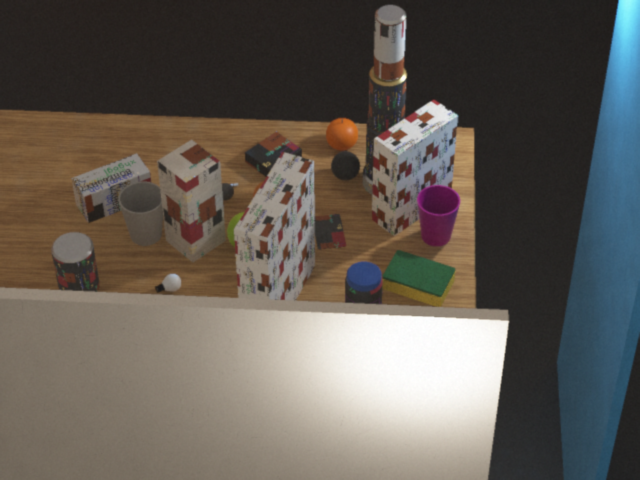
the spot at (51, 322) z distance from camera	2.1 meters
the spot at (64, 206) depth beyond the box at (278, 233)	0.4 meters
the sponge at (418, 278) observed depth	2.7 meters
straight-line distance the sponge at (418, 278) to the box at (278, 233)	0.3 meters
the spot at (484, 142) camera depth	4.1 meters
